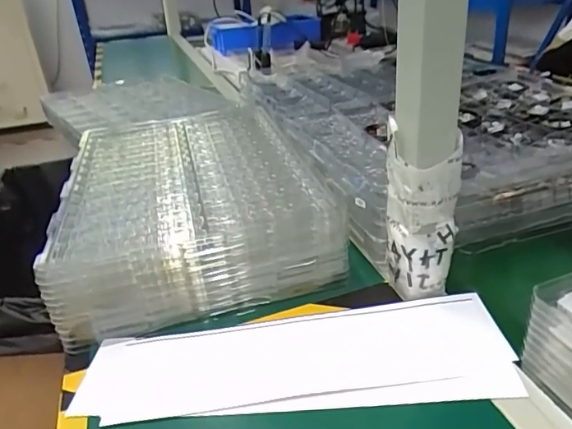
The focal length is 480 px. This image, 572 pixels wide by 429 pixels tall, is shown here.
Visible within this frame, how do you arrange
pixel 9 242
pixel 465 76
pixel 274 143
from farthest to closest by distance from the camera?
pixel 9 242, pixel 465 76, pixel 274 143

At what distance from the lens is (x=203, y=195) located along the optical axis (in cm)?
51.6

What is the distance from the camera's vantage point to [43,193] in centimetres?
119.9

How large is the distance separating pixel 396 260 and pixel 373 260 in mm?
58

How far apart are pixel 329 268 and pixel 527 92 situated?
514 mm

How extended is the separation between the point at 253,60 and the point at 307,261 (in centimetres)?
94.5

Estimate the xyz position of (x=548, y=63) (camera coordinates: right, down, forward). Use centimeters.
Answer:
(69.7, -40.1, 123.7)

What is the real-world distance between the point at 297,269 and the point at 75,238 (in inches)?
8.23

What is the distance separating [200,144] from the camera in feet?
2.17

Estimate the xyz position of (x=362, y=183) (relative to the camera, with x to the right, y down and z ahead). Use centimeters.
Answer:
(7.9, -3.2, 49.5)

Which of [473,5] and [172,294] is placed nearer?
[172,294]

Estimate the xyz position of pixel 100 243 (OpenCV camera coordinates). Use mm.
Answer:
(-166, 26, 449)

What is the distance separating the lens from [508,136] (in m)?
0.61

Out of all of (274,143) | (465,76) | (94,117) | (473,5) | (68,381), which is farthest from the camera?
(473,5)

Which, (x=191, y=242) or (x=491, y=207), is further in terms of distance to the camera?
(x=491, y=207)

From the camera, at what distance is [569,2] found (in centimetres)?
196.6

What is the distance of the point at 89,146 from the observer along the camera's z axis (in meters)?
0.67

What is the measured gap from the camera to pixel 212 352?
0.45 meters

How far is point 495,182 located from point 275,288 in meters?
0.26

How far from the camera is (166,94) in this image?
1178mm

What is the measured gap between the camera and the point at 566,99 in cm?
67.5

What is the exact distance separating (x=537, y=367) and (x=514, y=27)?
198.7 cm

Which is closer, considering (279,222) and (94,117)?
(279,222)
